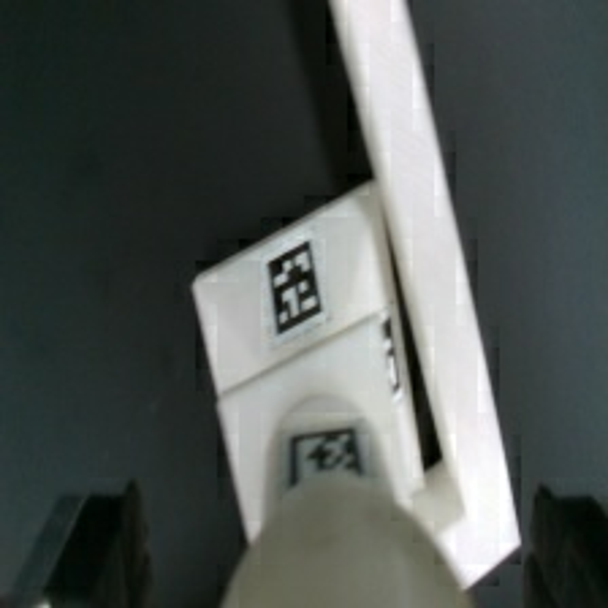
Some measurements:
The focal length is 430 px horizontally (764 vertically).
The distance from the camera to the spot at (101, 194) is 19.4 centimeters.
The spot at (514, 180) is at a depth of 20.2 centimeters.
The distance from the camera to the spot at (375, 137) is 17.0 centimeters.
Along the depth axis, the spot at (23, 370) lies beyond the spot at (367, 123) by 3.1 centimeters.
The estimated distance from the spot at (207, 221) to the spot at (23, 370) is 9.6 centimeters.
